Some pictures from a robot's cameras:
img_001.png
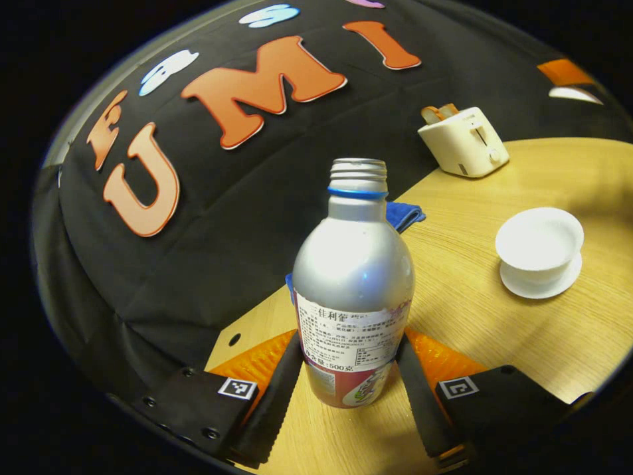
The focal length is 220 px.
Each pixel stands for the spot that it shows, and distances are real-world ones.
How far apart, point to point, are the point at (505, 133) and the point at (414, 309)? Around 626 mm.
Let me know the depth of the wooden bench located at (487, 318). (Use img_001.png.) Its depth is about 140 mm.
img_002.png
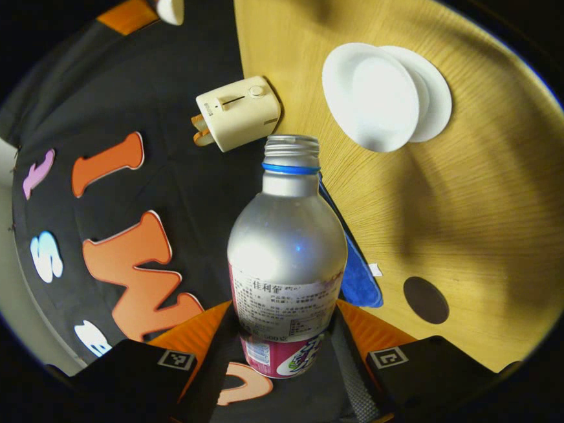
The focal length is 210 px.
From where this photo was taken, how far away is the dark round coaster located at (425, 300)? It's roughly 181 mm from the lens.
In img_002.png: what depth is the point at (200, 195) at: Its depth is about 545 mm.
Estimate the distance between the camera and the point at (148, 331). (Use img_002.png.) It's about 416 mm away.
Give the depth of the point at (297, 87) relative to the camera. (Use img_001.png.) 406 mm.
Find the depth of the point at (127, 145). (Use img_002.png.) The point at (127, 145) sits about 442 mm away.
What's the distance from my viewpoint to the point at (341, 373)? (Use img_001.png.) Approximately 95 mm.
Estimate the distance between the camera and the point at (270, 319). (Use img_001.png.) 469 mm, roughly.
